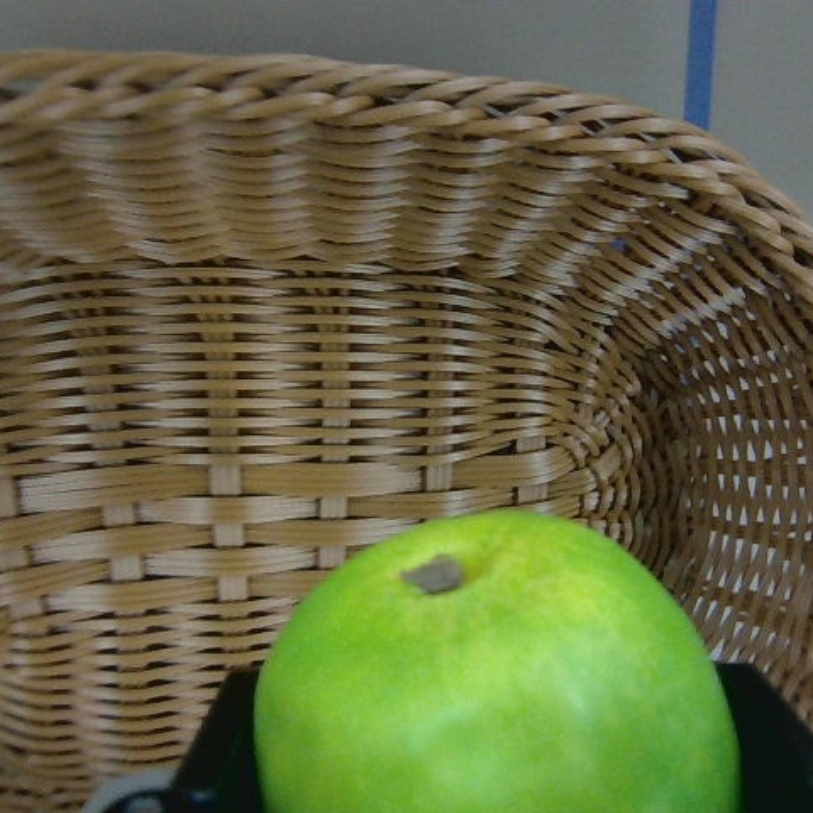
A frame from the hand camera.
In the eye-in-hand camera, the up/down gap between the gripper's aim and the basket at (231,320) is 74 millimetres up.
Along where the gripper points, the separation between its tips and the basket at (231,320) is 86 millimetres.
With respect to the fingers, the basket at (231,320) is located on the left.
